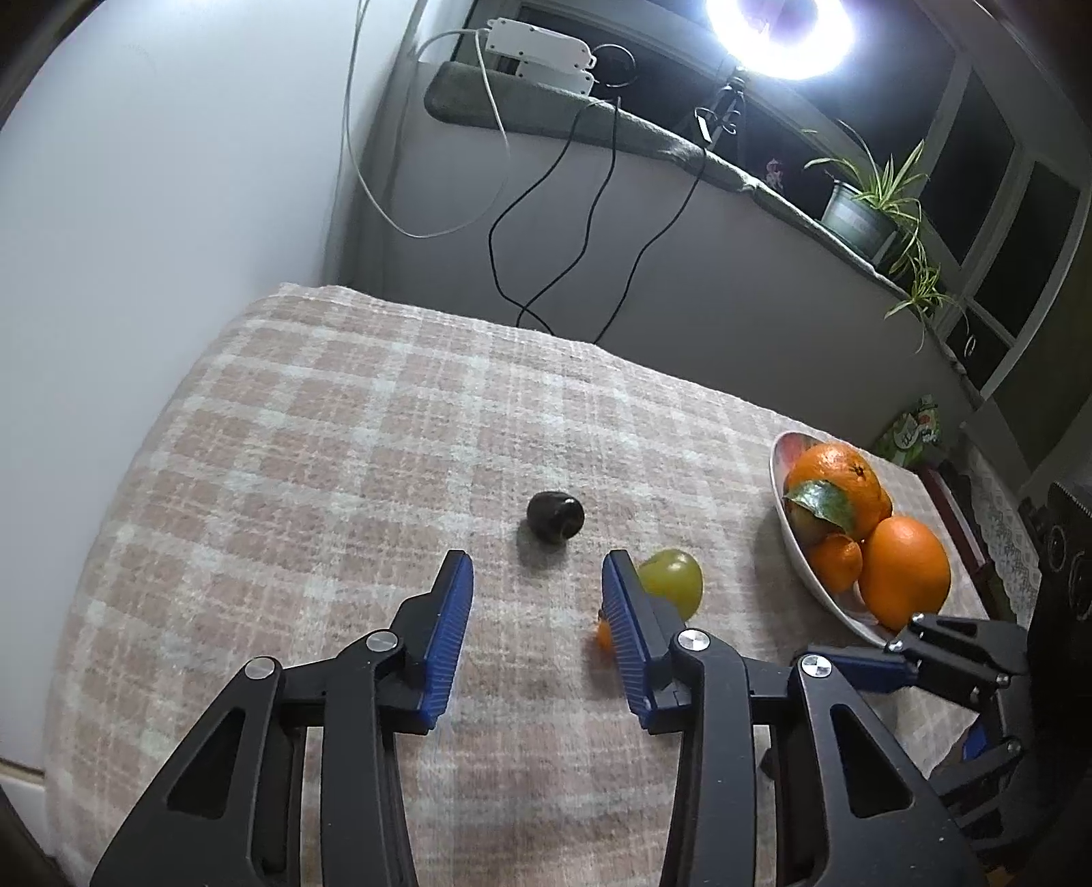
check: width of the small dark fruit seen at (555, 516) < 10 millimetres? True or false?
False.
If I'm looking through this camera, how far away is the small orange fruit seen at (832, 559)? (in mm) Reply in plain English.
191 millimetres.
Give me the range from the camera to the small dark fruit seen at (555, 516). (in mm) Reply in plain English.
175 millimetres or so.
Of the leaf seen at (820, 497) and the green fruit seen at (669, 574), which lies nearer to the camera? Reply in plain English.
Going with the green fruit.
